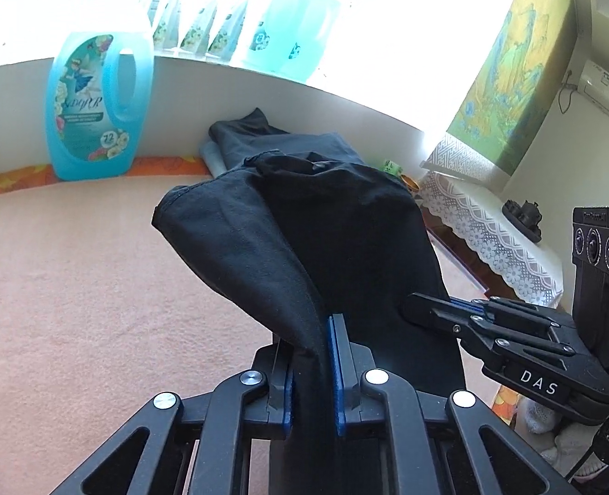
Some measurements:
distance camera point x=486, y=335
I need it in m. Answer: approx. 0.120 m
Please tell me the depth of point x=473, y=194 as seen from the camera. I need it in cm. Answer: approx. 99.7 cm
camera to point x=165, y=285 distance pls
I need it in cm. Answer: approx. 25.0 cm
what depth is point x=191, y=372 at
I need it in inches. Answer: approx. 7.7 in
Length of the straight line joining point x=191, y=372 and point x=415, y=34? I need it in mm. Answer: approx. 844 mm
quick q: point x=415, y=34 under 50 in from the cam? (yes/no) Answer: yes
